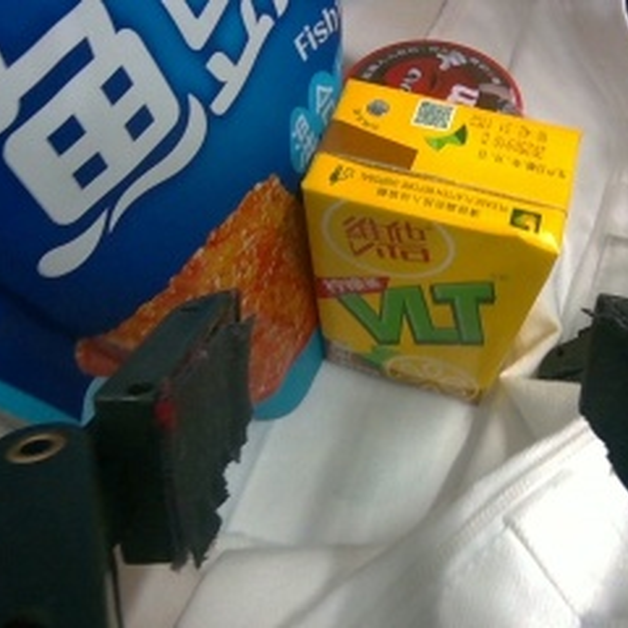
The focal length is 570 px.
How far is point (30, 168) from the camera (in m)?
0.088
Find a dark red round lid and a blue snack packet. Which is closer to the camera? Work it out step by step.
Dark red round lid: at (438, 66), depth ~ 20.4 cm
Blue snack packet: at (45, 158), depth ~ 9.0 cm
Depths: 9.0 < 20.4
Answer: blue snack packet
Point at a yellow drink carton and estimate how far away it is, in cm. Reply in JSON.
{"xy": [433, 247], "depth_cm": 14.3}
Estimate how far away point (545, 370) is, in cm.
20.4
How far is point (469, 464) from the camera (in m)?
0.199
